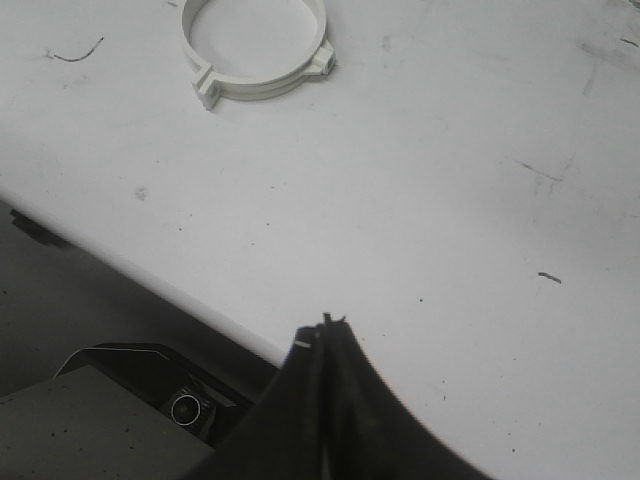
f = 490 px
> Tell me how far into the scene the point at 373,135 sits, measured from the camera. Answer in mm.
377 mm.
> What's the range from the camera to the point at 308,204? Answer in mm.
357 mm.
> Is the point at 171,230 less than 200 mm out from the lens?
No.
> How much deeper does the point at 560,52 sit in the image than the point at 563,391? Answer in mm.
90 mm.
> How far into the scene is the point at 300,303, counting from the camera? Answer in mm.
331 mm.
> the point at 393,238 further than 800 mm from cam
No.
